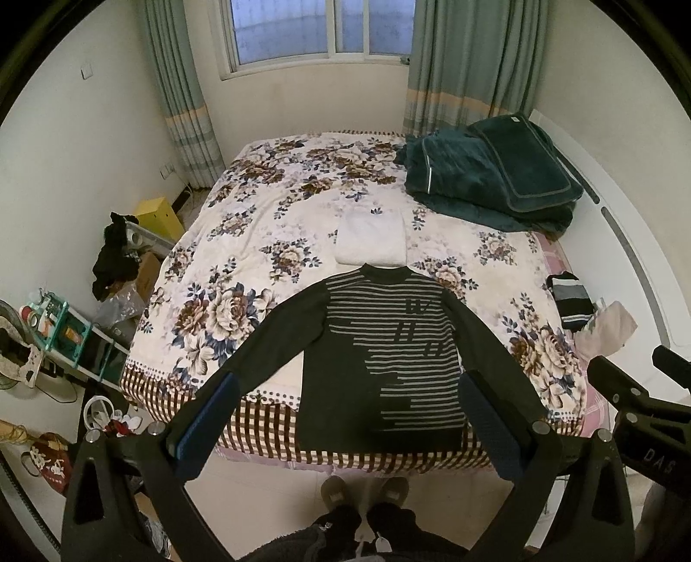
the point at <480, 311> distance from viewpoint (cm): 81.3
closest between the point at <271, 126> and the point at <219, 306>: point at <219, 306>
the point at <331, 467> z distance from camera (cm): 62.8
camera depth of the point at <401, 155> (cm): 124.9
